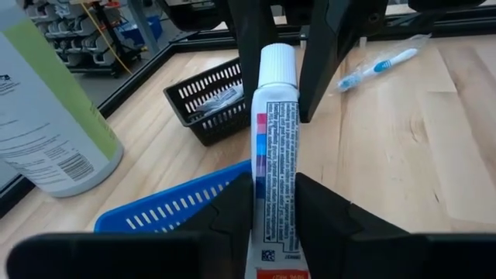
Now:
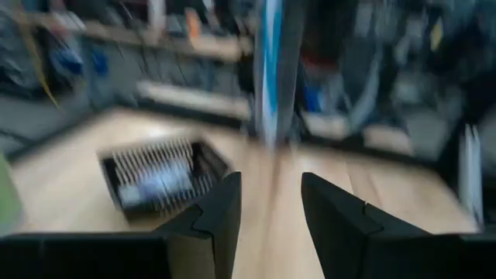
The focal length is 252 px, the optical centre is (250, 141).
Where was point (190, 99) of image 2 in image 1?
hidden
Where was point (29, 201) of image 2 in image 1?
[123, 140]
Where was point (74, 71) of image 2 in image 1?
[135, 39]
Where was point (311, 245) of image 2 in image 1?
[396, 140]
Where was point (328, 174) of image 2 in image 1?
[412, 66]
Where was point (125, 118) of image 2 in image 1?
[183, 59]
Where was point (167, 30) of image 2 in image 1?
out of view
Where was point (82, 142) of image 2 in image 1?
[151, 87]
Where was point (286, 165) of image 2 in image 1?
[357, 66]
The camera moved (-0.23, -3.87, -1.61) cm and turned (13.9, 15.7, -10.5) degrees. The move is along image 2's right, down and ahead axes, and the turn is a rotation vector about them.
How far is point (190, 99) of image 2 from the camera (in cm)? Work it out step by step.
Match in image 1: hidden, so can't triangulate
Depth ~ 66.5 cm
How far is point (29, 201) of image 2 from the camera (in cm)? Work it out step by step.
Match in image 1: (123, 140)
Lens distortion: small
Without the rotation = (123, 140) rotated by (-13.9, -15.7, 10.5) degrees = (13, 172)
Parallax in y = 172 - 201 = -29 px
Pixels from centre = 172 - 141 = 31 px
Depth = (focal length * move down - pixels from centre * move ahead) / parallax = (252 * (-3.87) - 31 * (-1.61)) / (-29) = (-975.24 - (-49.91)) / (-29) = -925.33 / (-29) = 31.9 cm
